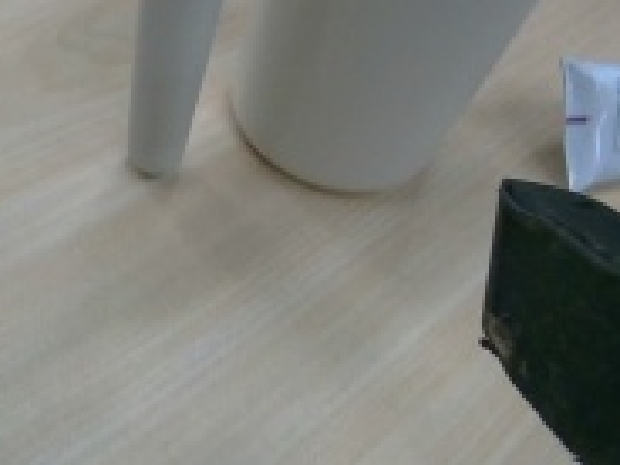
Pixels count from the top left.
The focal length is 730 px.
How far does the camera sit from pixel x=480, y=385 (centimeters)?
~20.9cm.
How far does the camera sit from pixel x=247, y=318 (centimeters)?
~19.9cm.
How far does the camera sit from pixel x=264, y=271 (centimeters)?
~20.9cm.
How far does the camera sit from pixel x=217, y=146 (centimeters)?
~23.2cm.
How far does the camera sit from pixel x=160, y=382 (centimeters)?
~18.0cm.
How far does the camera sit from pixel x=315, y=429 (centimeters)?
~18.6cm.
